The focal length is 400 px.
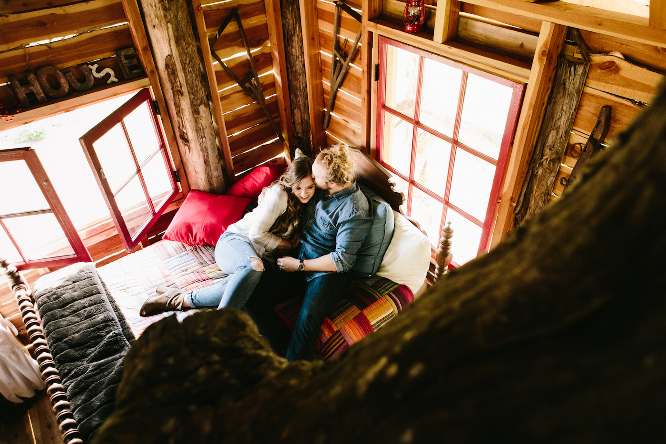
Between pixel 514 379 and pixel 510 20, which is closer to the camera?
pixel 514 379

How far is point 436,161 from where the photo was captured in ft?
14.9

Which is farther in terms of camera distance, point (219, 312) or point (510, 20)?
point (510, 20)

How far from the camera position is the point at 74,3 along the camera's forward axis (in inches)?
108

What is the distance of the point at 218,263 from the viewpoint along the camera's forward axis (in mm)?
2836

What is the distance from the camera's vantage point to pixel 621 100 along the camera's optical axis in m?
1.77

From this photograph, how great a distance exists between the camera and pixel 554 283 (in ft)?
1.09

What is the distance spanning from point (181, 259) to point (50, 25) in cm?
185

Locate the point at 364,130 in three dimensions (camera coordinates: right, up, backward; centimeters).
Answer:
(27, 77, -333)

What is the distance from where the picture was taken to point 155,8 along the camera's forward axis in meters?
2.84

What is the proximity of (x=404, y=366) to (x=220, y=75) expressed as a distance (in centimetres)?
369

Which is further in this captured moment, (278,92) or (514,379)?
(278,92)

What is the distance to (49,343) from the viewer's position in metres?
2.45

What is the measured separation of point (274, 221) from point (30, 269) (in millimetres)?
2177

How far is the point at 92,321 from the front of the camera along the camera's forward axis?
2.53 m

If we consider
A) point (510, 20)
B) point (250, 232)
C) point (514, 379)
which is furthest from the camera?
point (250, 232)

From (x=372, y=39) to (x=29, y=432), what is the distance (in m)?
3.80

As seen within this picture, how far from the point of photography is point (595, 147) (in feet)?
6.18

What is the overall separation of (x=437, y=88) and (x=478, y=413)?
5.50m

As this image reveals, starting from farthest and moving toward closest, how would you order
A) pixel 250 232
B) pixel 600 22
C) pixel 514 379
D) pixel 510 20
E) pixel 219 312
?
pixel 250 232 > pixel 510 20 > pixel 600 22 > pixel 219 312 > pixel 514 379

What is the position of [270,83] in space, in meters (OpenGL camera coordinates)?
(-0.62, 1.38, -3.94)

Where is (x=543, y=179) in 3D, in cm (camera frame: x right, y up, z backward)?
(117, 24, -221)

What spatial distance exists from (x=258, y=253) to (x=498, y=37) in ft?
6.48
